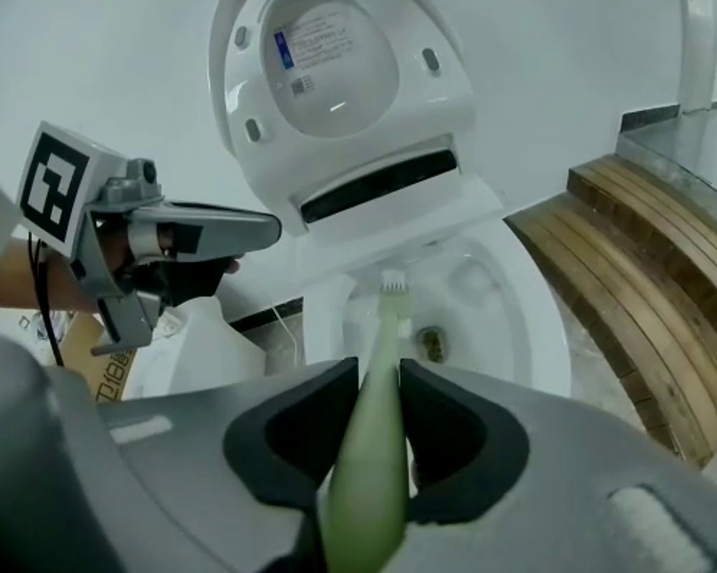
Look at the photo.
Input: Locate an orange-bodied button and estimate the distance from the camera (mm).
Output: Can't see any orange-bodied button.
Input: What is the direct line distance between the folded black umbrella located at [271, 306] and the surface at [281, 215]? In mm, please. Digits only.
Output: Can't see any folded black umbrella.
Input: I want to know how far the surface at [292, 195] is from the camera. In mm, please. Digits only.
Output: 351
Input: How far does the camera sit from the surface at [531, 115]? In mm, please. Digits only.
Output: 415
Input: Estimate the distance between the camera and the handle located at [367, 457]. In mm, please. Digits only.
Output: 77
